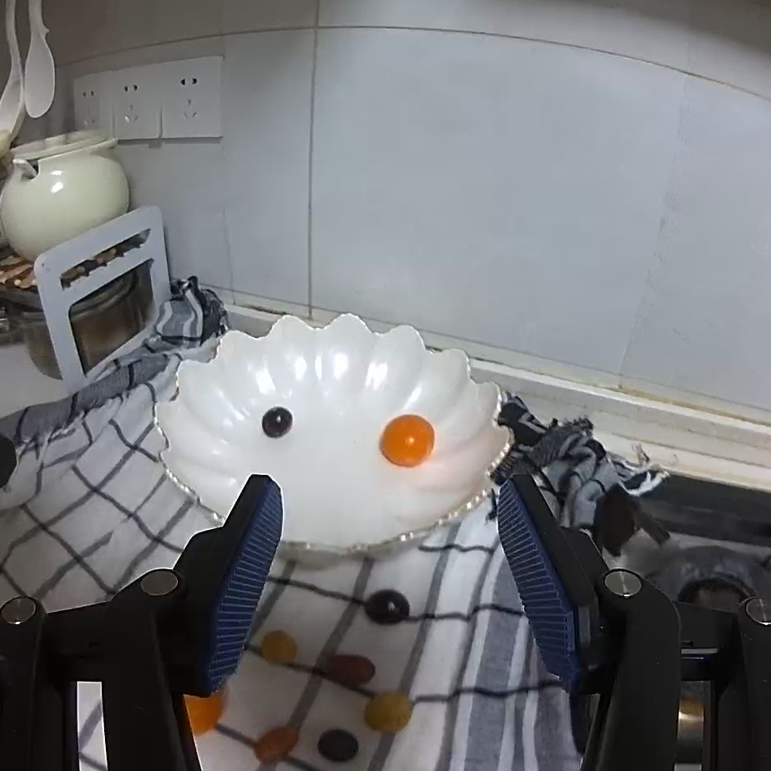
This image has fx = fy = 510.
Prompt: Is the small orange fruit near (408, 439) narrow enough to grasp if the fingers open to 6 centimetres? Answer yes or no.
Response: yes

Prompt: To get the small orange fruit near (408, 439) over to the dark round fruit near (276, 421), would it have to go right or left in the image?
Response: left

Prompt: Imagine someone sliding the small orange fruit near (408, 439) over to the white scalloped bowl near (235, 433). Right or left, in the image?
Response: left

